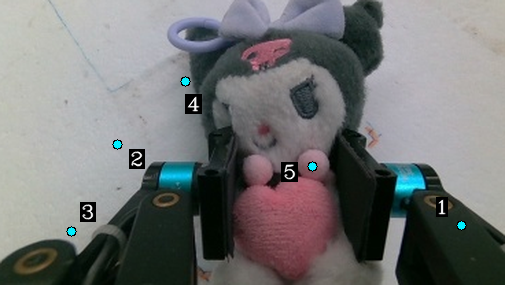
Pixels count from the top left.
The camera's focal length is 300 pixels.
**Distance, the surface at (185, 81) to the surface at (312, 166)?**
approximately 10.0 cm

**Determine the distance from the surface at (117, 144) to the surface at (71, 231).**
approximately 4.3 cm

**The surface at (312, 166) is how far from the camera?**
approximately 8.2 cm

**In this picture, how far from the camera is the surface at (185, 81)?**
approximately 15.8 cm

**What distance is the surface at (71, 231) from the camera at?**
approximately 13.1 cm

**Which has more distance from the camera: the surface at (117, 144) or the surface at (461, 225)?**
the surface at (117, 144)

